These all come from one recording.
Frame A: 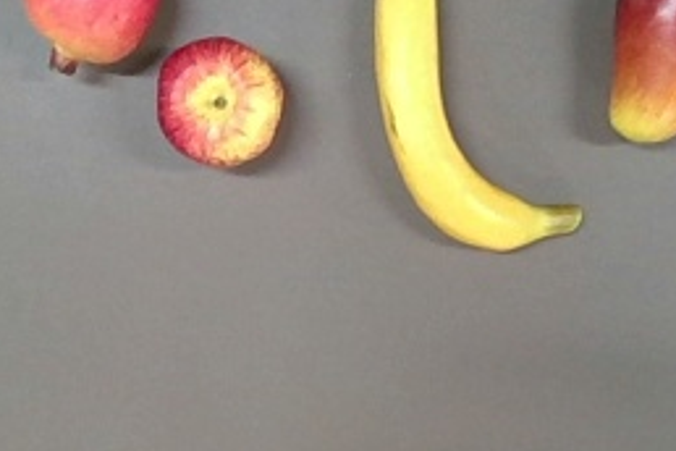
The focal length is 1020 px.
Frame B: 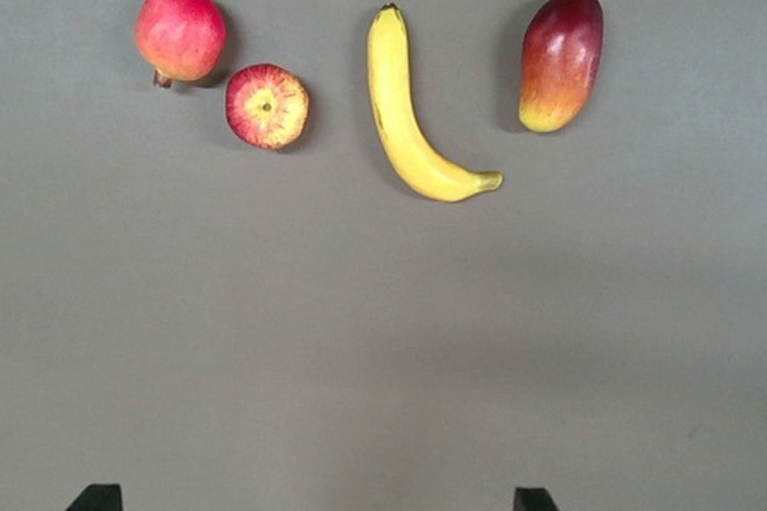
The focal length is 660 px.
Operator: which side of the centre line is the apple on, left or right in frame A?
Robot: left
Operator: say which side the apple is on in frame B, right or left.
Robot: left
